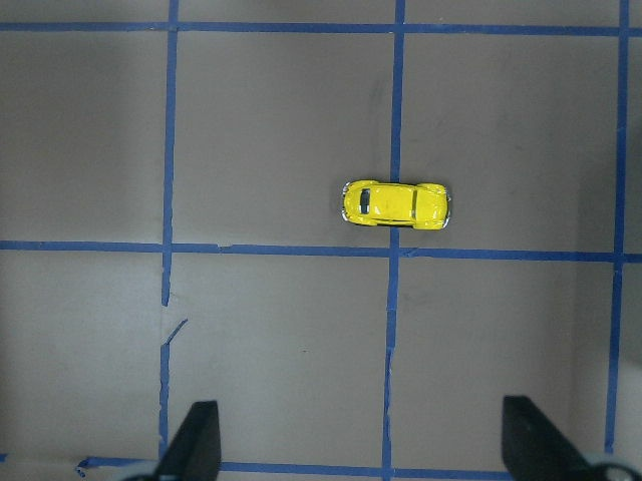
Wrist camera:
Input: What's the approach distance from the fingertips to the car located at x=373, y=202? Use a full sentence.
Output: The axial distance from the jaws to the car located at x=373, y=202 is 32.9 cm.
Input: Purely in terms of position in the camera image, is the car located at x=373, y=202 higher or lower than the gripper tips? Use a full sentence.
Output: In the camera image, the car located at x=373, y=202 appears higher than the gripper tips.
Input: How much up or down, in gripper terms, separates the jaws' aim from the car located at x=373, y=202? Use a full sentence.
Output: In the gripper's frame, the car located at x=373, y=202 sits relative to its pointing line, up or down, at 6.7 cm up.
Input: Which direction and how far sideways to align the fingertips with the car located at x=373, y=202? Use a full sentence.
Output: I need to move sideways to line up with the car located at x=373, y=202, and the move is 3.9 cm right.
